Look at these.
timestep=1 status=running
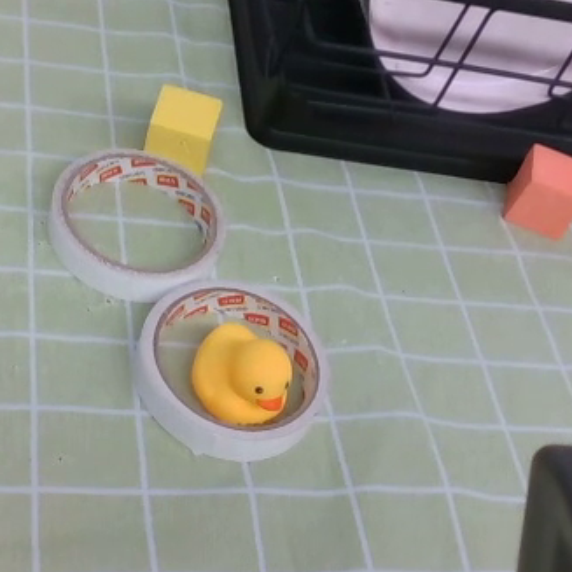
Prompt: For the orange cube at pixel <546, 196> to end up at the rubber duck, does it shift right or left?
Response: left

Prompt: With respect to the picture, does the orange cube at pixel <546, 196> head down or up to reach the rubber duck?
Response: down

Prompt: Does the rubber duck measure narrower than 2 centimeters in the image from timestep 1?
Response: no

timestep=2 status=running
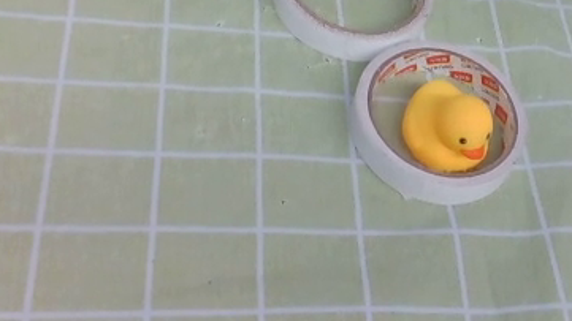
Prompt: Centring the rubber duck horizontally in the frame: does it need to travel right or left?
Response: left

